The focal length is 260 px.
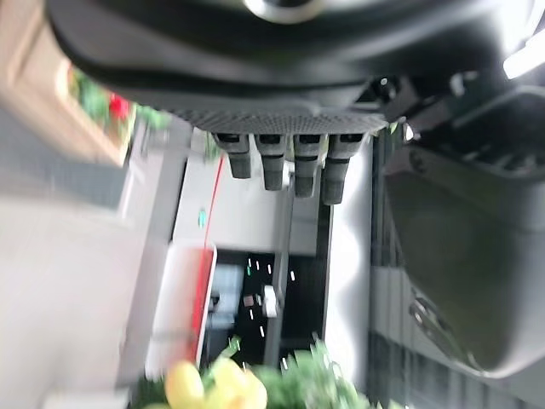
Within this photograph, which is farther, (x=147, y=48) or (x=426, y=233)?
(x=426, y=233)

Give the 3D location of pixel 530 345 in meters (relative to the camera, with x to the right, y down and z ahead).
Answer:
(0.062, 0.033, 0.064)

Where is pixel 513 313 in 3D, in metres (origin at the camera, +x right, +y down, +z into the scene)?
(0.054, 0.024, 0.062)

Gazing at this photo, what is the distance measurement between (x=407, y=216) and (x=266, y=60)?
2.20 inches

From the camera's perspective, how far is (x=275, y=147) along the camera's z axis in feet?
0.406

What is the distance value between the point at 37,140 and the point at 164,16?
0.700 m

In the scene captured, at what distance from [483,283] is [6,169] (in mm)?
699

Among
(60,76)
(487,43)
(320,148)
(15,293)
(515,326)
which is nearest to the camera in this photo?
(487,43)

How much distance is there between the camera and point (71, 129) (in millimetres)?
489

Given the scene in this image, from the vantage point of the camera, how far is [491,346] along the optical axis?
0.226 ft

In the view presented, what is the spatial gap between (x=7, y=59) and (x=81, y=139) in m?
0.179

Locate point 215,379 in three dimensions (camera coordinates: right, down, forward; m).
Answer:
(-0.053, 0.125, 0.196)

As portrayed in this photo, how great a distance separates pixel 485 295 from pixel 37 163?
765mm

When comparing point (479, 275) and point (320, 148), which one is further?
point (320, 148)

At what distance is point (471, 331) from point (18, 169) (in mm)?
722

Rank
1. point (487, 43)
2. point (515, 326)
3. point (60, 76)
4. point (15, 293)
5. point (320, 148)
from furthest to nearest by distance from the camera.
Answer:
point (15, 293) > point (60, 76) > point (320, 148) > point (515, 326) > point (487, 43)

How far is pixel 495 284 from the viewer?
62 mm

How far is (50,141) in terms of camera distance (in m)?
0.540

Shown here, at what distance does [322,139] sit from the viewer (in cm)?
12.3

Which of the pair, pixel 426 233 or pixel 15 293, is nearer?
pixel 426 233

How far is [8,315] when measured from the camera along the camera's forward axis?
3.357 ft

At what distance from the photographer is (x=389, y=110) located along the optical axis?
6.2 centimetres

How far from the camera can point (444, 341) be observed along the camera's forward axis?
0.274 ft
